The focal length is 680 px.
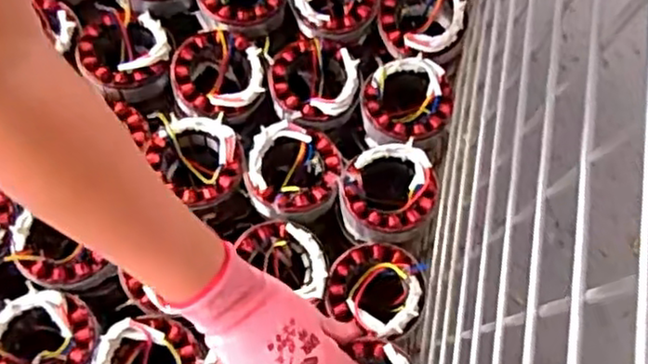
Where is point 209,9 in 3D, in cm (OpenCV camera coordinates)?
(-10.5, -16.2, 65.5)

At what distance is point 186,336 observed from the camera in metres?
0.587

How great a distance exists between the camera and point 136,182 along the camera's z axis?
40.2cm

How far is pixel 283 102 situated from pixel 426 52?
0.142 m

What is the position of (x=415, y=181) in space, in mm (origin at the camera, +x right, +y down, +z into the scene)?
(83, 0, 601)

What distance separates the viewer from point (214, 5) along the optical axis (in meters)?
0.656

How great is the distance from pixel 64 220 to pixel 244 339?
5.86 inches

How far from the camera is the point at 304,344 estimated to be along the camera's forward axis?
46.6 centimetres

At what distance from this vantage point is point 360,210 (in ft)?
1.936

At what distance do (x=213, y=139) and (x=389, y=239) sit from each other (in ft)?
0.605

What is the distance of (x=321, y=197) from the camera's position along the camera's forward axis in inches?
23.86

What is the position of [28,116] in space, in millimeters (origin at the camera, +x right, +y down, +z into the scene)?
(-141, -32, 345)

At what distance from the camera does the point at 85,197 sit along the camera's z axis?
1.236 feet

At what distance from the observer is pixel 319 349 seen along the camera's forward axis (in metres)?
0.469

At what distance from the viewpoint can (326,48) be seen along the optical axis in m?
0.655

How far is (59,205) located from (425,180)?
1.052 feet

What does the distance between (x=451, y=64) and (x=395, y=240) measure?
181mm
